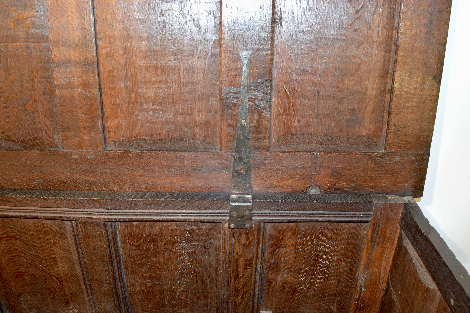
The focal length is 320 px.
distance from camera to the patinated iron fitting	65 cm
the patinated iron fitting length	36 cm
